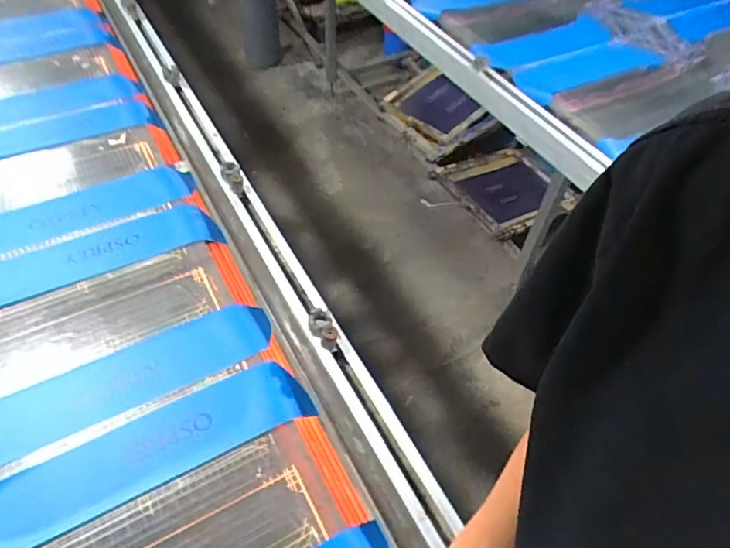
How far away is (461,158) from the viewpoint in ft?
7.378

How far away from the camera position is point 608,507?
0.293 metres

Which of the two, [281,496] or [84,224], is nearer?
[281,496]

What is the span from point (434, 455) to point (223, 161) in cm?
99.4

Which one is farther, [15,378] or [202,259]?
[202,259]

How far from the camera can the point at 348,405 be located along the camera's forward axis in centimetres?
74.8

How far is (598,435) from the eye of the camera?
0.288 meters

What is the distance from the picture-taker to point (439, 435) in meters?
1.509

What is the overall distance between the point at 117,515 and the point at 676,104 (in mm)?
1607

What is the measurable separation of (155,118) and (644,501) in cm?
122.5

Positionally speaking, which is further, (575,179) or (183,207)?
(575,179)

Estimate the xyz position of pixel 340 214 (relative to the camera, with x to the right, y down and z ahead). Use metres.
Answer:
(-0.105, -0.257, 2.180)

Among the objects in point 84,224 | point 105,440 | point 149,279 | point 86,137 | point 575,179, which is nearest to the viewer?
point 105,440

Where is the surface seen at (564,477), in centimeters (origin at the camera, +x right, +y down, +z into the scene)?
(12.9, 13.1, 32.6)

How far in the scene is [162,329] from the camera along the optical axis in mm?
836

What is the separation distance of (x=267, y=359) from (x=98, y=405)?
25.1 cm

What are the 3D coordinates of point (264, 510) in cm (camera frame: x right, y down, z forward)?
(-13.1, 30.6, 65.9)

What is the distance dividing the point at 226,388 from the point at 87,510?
0.226 meters

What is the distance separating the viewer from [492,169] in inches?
91.37

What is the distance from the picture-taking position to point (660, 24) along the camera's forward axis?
166.7 centimetres

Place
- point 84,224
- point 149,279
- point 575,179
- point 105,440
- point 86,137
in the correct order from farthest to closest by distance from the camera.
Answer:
point 575,179 > point 86,137 > point 84,224 > point 149,279 > point 105,440

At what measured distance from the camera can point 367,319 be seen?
1743 mm

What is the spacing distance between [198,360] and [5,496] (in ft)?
0.952
